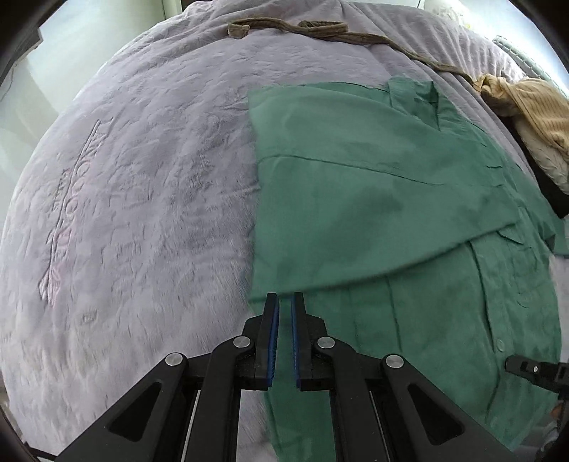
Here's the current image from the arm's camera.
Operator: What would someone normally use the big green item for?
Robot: Wearing as clothing
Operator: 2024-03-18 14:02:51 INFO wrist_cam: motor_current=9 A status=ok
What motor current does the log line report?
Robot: The log line reports a motor current of 9 A.
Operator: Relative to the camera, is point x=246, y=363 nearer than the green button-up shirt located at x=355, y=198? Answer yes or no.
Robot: yes
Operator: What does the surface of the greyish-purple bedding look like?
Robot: It is wrinkled, with rows of small puckered stitching.
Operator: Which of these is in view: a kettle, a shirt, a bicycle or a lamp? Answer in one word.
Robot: Shirt
